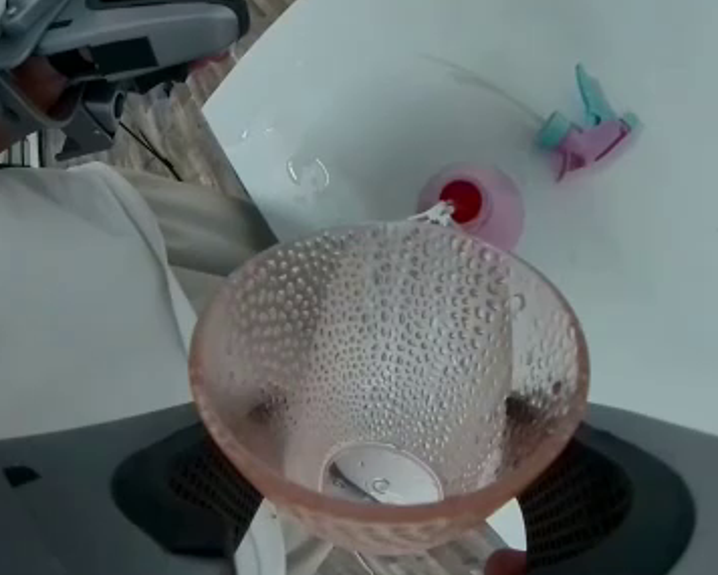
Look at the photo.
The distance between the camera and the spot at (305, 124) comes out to 32.0 cm.
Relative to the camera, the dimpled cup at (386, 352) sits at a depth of 10.3 cm.
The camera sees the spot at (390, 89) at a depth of 27.6 cm.
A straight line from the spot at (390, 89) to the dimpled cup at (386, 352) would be 28.4 cm long.
